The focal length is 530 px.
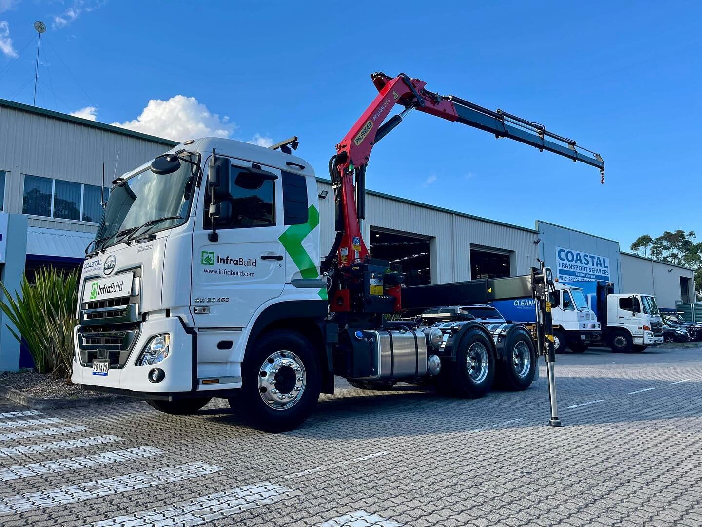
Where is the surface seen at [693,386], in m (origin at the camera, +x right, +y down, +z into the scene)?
(6.99, 2.51, 10.86)

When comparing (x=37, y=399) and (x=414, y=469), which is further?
(x=37, y=399)

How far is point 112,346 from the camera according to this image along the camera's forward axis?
18.8 feet

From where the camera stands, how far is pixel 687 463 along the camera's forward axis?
499 centimetres

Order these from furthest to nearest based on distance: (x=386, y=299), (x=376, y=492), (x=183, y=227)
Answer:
1. (x=386, y=299)
2. (x=183, y=227)
3. (x=376, y=492)

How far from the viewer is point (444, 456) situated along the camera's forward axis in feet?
16.7

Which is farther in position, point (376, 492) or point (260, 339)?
point (260, 339)

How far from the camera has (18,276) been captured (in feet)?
46.7

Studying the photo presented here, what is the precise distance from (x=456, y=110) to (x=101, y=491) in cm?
1024

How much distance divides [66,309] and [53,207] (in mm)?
6433

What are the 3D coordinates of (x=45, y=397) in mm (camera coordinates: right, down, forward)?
(-5053, 2214, 8797)

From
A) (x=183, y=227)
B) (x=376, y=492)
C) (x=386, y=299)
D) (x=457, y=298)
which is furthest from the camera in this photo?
(x=457, y=298)

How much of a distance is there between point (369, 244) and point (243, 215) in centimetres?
1851

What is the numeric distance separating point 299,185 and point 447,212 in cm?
2152

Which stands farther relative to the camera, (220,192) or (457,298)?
(457,298)

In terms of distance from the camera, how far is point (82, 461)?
504 centimetres

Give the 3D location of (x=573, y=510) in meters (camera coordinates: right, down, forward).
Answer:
(1.54, 1.70, 3.67)

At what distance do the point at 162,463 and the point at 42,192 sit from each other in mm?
13142

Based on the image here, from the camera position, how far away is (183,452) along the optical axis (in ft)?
17.4

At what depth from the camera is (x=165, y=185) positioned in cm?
600

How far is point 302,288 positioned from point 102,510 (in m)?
3.37

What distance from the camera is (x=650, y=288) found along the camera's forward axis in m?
49.8

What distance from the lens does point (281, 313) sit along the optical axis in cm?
620
